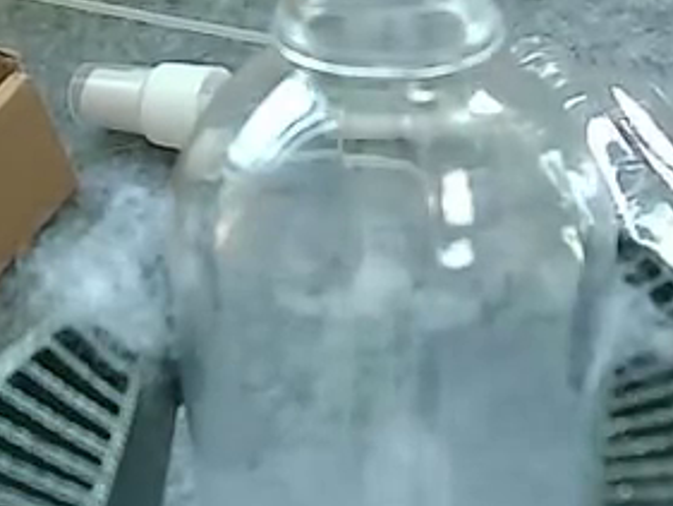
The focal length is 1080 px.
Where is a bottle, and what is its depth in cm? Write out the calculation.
Location: (382, 238)
Opposite edges: (174, 282), (583, 268)
Apparent span = sqrt((583 - 174)**2 + (282 - 268)**2) = 409 px
True span ~ 4.3 cm
Depth = focal length * true span / apparent span = 1080 * 4.3 / 409 = 11.4 cm
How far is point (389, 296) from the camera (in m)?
0.107
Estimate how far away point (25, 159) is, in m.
0.260
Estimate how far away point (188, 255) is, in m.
0.117
